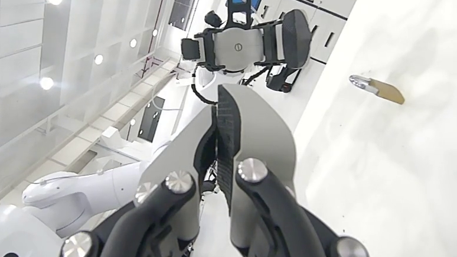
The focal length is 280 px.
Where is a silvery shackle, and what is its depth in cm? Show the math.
Position in the image: (361, 82)
Edges: (350, 77), (377, 88)
Size in the image = √((377 − 350)² + (88 − 77)²) = 29 px
True size ≈ 3.6 cm
Distance = focal length × true size / size in the image = 280 × 3.6 / 29 = 34.8 cm
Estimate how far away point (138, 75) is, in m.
6.664
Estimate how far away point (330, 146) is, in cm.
50.9
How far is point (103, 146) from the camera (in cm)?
580.9
